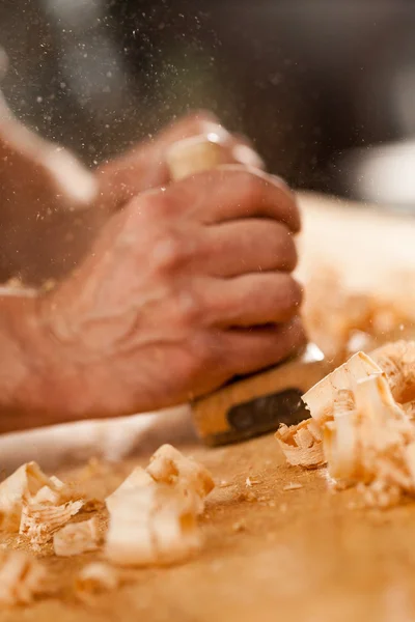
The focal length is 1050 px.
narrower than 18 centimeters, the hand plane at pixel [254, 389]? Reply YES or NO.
YES
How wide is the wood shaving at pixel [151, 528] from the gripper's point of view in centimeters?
Something like 3.9 centimeters.
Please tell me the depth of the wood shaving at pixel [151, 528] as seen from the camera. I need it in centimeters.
It's 44.3 centimeters away.
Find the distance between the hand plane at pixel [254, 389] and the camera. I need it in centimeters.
Its depth is about 59.9 centimeters.
